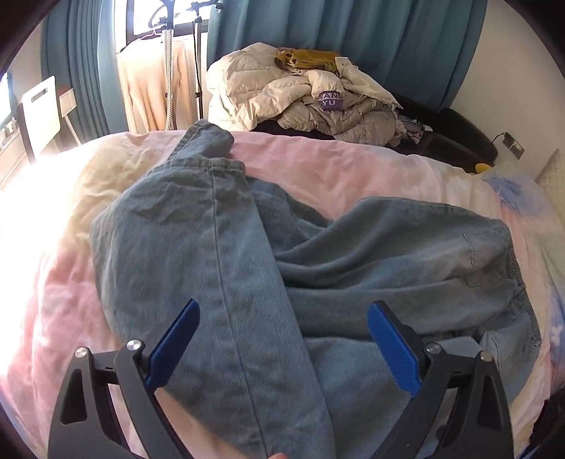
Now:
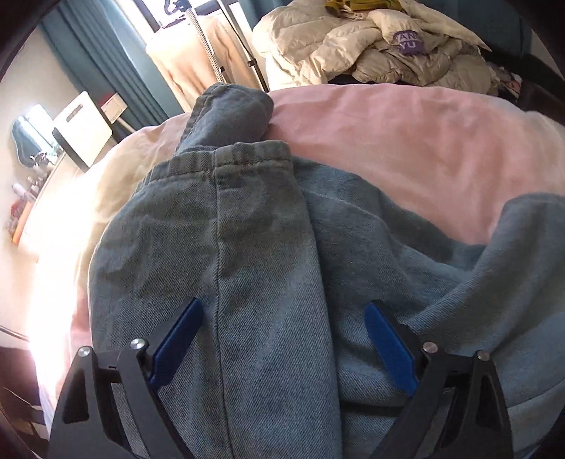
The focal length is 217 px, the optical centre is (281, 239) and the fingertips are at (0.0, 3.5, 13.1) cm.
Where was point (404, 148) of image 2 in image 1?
[303, 175]
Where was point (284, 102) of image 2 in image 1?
[238, 141]
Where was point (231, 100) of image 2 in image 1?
[213, 134]
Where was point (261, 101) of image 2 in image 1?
[229, 138]
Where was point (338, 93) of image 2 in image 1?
[270, 140]
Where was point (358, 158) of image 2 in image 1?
[277, 178]
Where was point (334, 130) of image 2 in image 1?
[266, 161]
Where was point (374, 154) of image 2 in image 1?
[286, 176]
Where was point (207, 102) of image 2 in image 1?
[197, 131]
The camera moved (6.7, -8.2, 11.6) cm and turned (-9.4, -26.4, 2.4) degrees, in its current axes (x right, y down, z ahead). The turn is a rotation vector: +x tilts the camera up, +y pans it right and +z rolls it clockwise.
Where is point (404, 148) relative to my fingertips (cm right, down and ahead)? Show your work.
Match in image 1: (303, 175)
Lens distortion: too large to triangulate
Depth by eye ≈ 14.5 cm
Right of the camera ≈ 10.1 cm
Down from the camera ≈ -7.5 cm
Offset = (right, down, depth) - fingertips = (10.1, -7.5, 14.5) - (0.0, 3.5, 13.1) = (10.1, -11.0, 1.4) cm
Between the fingers? no
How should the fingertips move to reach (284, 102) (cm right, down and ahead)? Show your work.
Match in image 1: (238, 141)
Lens distortion: too large to triangulate
Depth by eye ≈ 19.4 cm
Right of the camera ≈ 0.3 cm
Down from the camera ≈ -14.4 cm
Offset = (right, down, depth) - fingertips = (0.3, -14.4, 19.4) - (0.0, 3.5, 13.1) = (0.3, -17.9, 6.3) cm
Between the fingers? no
